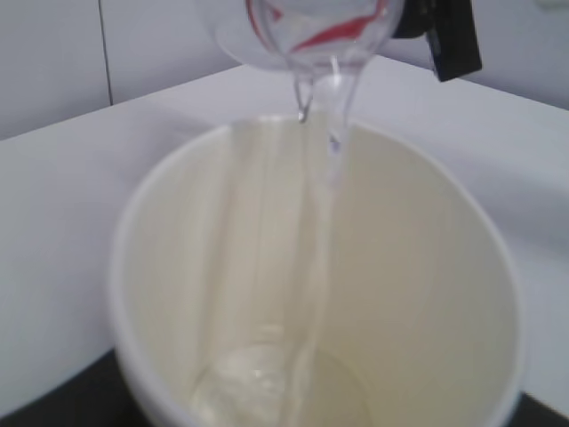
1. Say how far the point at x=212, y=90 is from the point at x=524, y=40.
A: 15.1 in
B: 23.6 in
A
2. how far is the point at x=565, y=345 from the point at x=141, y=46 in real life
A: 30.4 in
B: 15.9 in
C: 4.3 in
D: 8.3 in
B
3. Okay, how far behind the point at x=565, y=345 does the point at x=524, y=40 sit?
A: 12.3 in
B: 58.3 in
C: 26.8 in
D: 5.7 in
A
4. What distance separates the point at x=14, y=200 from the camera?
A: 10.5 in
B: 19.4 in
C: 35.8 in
A
